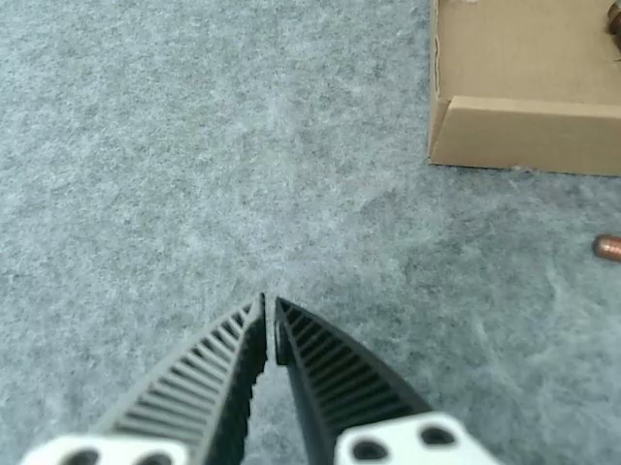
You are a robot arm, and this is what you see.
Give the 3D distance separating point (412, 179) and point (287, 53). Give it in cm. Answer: 9.6 centimeters
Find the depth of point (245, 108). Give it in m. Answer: 0.220 meters
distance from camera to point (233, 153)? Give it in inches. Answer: 8.3 inches
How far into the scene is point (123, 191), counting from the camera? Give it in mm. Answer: 205 millimeters
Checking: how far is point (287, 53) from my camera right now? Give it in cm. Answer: 23.0 centimeters
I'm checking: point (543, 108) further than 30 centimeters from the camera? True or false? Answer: false
